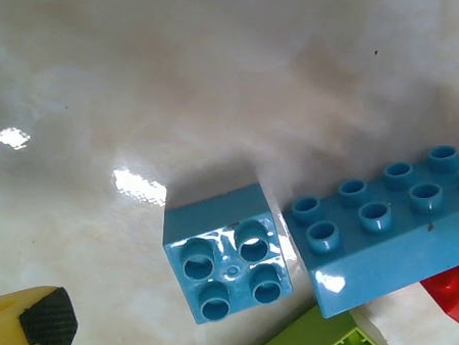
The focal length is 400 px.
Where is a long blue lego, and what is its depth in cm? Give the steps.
Position in the image: (396, 230)
Edges: (386, 167), (429, 276)
Size in pixels = sqrt((429 - 386)^2 + (276 - 167)^2) = 117 px
Real size: about 3.5 cm
Distance = focal length * real size / size in pixels = 400 * 3.5 / 117 = 12.0 cm
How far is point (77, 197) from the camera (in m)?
0.120
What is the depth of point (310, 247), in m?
0.114
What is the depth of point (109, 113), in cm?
11.2
